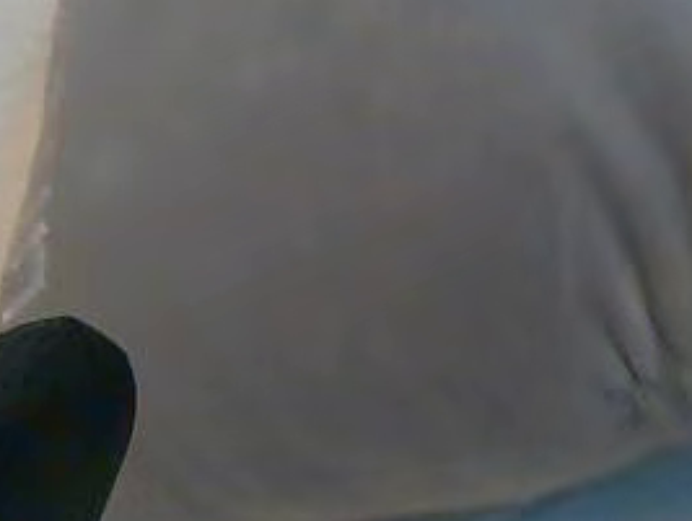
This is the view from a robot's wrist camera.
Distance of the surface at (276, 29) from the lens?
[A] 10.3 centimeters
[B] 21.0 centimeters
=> B
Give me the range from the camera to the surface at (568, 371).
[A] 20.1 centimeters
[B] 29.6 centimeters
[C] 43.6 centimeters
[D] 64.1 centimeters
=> A
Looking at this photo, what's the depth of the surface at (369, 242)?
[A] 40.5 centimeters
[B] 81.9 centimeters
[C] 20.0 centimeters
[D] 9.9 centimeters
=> C
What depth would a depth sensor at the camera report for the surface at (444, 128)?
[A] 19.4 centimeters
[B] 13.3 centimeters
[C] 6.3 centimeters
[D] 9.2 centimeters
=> A
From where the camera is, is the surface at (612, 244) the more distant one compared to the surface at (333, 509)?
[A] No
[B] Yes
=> A
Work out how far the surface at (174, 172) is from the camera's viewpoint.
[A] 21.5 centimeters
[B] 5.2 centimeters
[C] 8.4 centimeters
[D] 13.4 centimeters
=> A
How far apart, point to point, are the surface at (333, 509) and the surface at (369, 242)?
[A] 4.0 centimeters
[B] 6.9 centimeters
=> B
